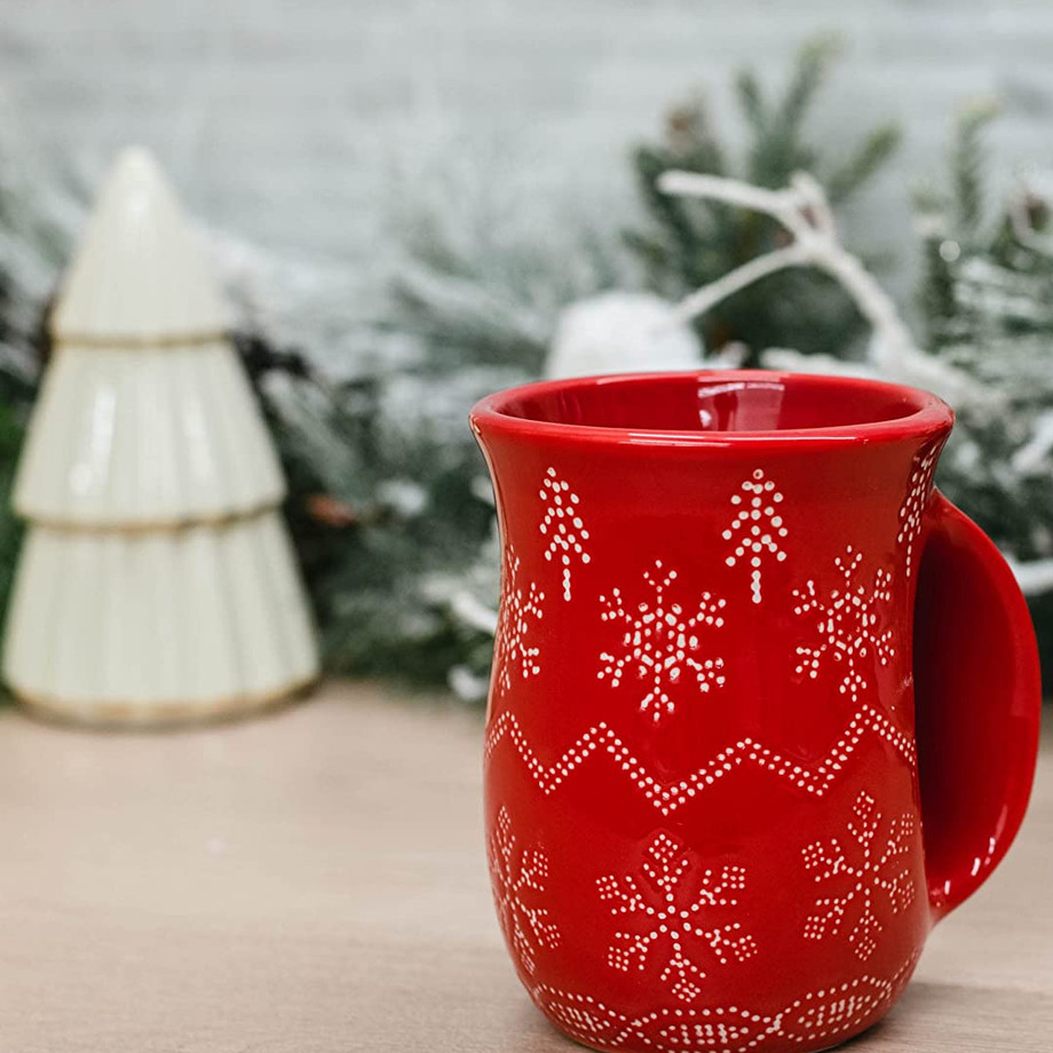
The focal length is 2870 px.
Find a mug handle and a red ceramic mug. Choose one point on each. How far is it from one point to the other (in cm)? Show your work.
Mug handle: at (972, 703), depth ≈ 56.7 cm
Red ceramic mug: at (743, 704), depth ≈ 52.3 cm
Offset across the image ≈ 4.5 cm
Depth offset = 56.7 − 52.3 = 4.4 cm
Distance = √(offset across the image² + depth offset²) = √(4.5² + 4.4²) = 6.3 cm
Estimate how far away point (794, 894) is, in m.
0.531
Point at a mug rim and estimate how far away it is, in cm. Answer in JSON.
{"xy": [830, 435], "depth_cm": 51.3}
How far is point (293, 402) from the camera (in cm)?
81.9
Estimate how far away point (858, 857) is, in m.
0.537
